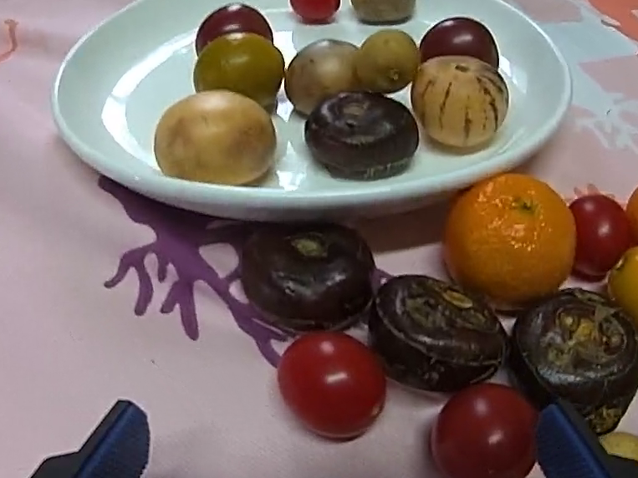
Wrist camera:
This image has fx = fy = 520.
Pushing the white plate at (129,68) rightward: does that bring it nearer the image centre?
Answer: yes
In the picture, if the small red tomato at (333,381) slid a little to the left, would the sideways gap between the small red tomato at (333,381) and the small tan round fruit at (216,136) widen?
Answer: no
